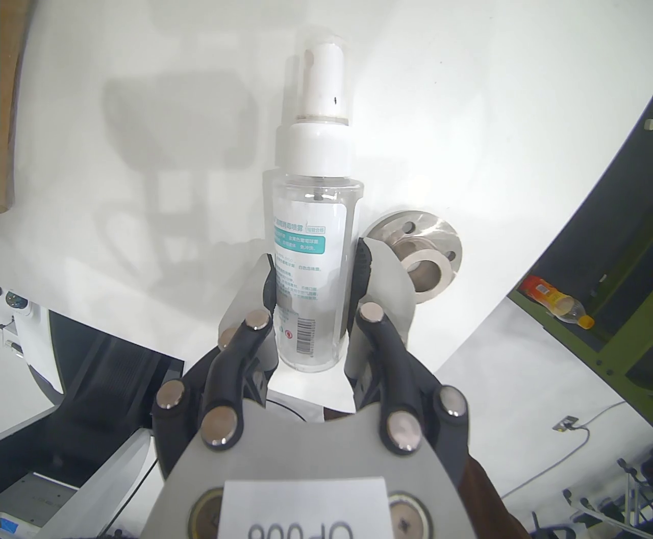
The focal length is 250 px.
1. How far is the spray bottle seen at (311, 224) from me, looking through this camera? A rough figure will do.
91mm
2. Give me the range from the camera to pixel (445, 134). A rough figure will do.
113mm
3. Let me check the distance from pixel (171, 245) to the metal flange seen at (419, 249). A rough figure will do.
138mm
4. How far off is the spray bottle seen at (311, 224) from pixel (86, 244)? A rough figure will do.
148mm
